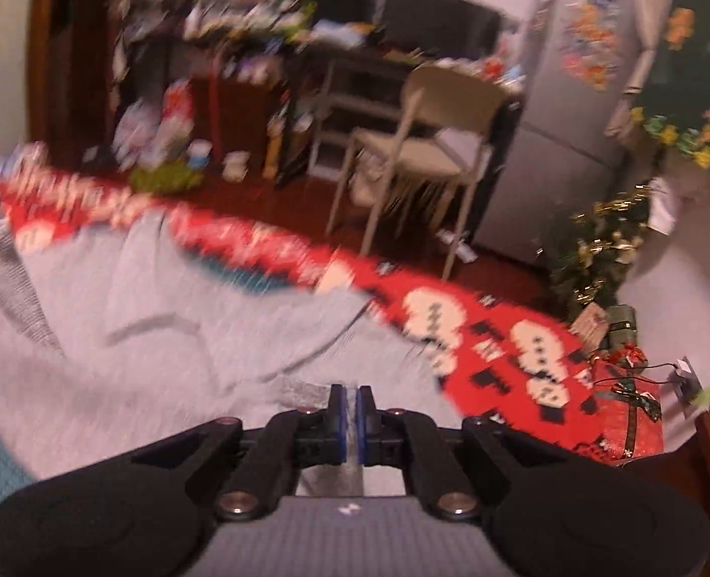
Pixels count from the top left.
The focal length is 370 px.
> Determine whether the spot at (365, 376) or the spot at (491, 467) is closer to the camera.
The spot at (491, 467).
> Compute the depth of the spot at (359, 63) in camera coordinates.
1623 mm.
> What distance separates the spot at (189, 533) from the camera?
43 mm.
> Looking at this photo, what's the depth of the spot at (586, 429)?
302 mm.
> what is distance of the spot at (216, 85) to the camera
1605 mm.
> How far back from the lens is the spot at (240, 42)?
1503 mm.
